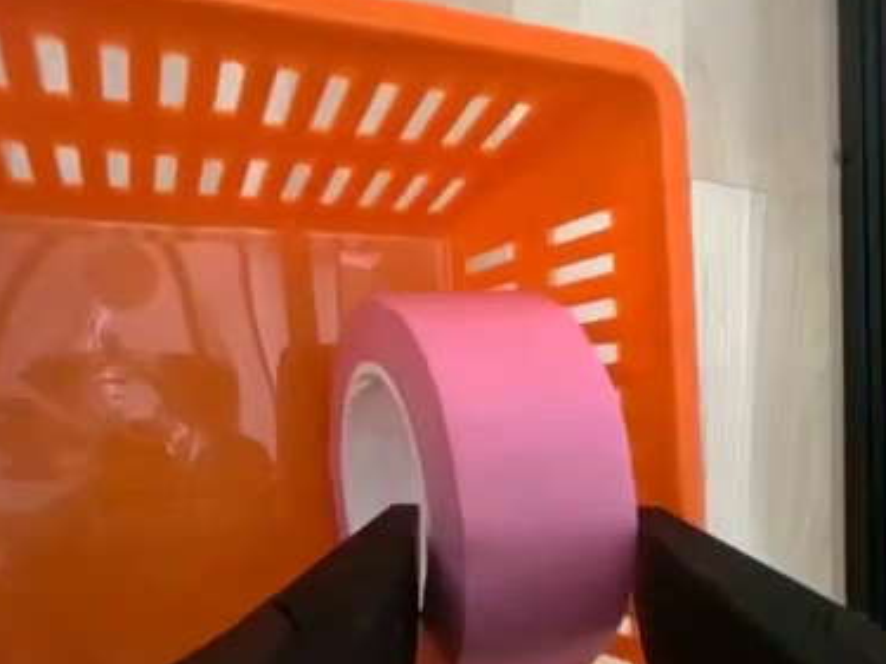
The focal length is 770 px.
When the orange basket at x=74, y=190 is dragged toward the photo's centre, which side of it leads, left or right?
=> Right
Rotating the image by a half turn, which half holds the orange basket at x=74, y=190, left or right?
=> Right
